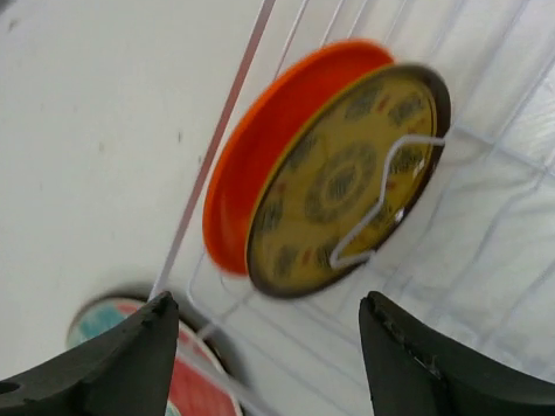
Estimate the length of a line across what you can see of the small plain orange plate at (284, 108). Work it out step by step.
Actual size ≈ 12.2 cm
Opposite edges: (207, 250), (351, 40)
Size in the image = √((351 - 207)² + (250 - 40)²) = 255 px
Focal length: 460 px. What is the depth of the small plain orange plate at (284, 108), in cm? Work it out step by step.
Depth = focal length · actual size / size in the image = 460 · 12.2 / 255 = 22.0 cm
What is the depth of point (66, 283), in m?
0.487
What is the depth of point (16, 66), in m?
0.446
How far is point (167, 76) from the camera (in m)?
0.376
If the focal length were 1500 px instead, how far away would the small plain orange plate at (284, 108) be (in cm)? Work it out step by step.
Depth = focal length · actual size / size in the image = 1500 · 12.2 / 255 = 71.8 cm
